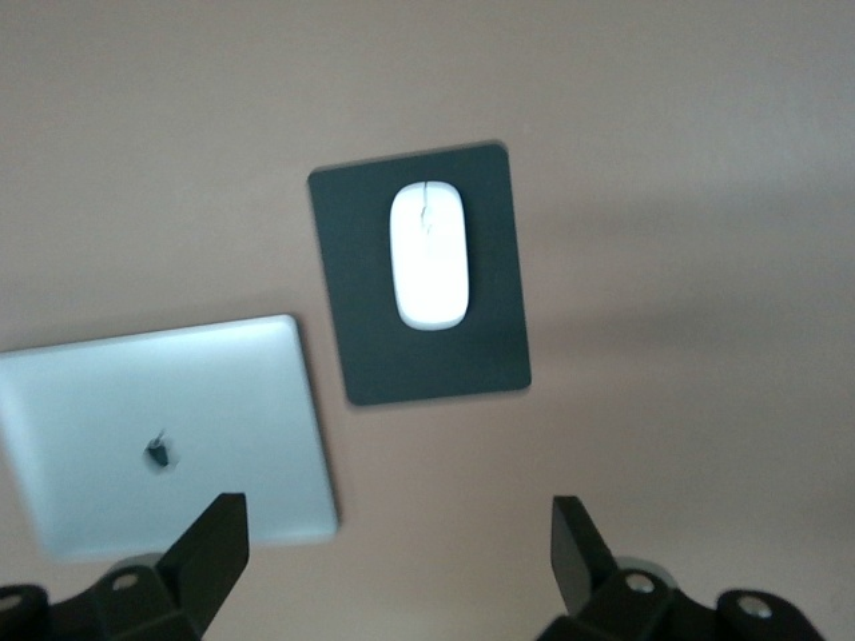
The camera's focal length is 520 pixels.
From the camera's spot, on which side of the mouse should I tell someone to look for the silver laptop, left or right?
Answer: left
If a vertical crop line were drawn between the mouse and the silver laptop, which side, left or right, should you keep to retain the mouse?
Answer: right
